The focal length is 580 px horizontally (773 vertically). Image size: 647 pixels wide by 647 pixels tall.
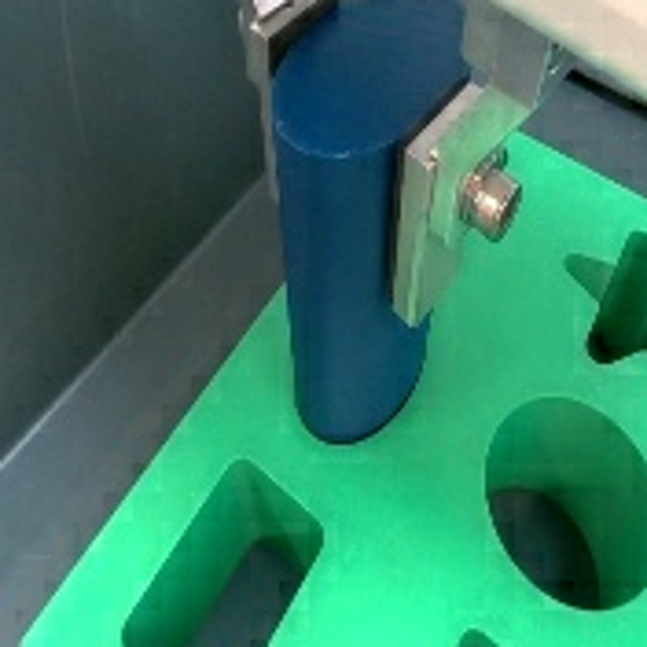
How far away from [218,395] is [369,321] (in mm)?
69

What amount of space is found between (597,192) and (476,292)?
69 mm

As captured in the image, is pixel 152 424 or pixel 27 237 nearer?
pixel 27 237

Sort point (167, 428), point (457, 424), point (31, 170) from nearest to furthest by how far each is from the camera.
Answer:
point (457, 424) < point (31, 170) < point (167, 428)

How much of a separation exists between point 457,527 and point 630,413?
0.068m

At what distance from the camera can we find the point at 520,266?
0.216 m

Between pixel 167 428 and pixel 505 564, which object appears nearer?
pixel 505 564

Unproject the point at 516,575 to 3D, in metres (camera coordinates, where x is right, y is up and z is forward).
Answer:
(0.055, -0.054, 0.161)

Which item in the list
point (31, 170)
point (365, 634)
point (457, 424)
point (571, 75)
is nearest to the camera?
point (365, 634)

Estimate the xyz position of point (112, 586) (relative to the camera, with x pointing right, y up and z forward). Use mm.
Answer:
(-60, -56, 161)

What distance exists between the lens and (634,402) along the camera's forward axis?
0.188 m

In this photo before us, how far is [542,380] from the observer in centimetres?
19.2

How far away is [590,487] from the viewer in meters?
0.205

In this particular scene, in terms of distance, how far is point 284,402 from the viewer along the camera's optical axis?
189mm

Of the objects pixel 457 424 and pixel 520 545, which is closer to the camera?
pixel 457 424

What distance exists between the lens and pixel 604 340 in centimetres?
25.5

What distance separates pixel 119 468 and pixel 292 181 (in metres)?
0.153

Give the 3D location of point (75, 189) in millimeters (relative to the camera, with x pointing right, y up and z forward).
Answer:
(-100, 40, 231)

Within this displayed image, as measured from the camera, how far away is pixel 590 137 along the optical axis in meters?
0.329

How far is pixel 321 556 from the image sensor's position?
16.5cm

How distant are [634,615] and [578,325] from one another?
0.252 feet

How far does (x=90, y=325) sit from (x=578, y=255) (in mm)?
205

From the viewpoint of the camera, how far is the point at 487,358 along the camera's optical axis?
19.7 cm
